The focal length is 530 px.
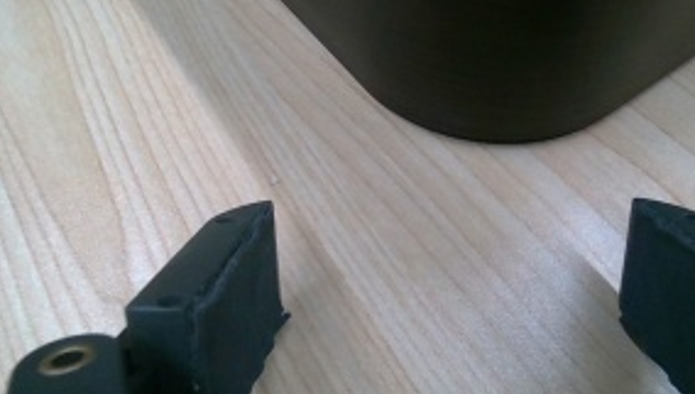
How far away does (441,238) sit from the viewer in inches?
4.35

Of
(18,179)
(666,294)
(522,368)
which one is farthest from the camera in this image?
(18,179)

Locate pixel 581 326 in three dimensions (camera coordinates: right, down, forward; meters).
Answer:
(0.045, 0.025, 0.098)

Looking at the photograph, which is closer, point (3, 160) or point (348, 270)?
point (348, 270)

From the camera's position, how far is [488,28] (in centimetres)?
9.2

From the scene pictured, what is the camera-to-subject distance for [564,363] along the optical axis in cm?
9.5

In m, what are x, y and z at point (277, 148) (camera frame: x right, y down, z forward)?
(-0.016, -0.011, 0.127)

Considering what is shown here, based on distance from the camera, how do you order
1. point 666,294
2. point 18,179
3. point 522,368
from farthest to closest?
1. point 18,179
2. point 522,368
3. point 666,294

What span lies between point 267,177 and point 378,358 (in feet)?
0.157

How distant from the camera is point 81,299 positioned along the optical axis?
0.368 ft

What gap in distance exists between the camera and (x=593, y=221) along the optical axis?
10.9 cm

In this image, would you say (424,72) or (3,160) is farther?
(3,160)

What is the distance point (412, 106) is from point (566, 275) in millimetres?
50

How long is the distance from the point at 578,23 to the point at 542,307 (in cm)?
5.3

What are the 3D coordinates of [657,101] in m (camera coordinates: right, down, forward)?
(0.076, -0.024, 0.123)

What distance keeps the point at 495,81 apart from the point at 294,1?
0.214 ft

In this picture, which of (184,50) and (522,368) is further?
(184,50)

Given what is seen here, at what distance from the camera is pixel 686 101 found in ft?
0.401

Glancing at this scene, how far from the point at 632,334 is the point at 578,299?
11 millimetres

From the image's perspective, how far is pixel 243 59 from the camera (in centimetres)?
14.2

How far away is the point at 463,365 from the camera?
0.097m

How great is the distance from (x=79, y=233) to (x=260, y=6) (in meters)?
0.077

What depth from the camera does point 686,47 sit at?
0.119 meters
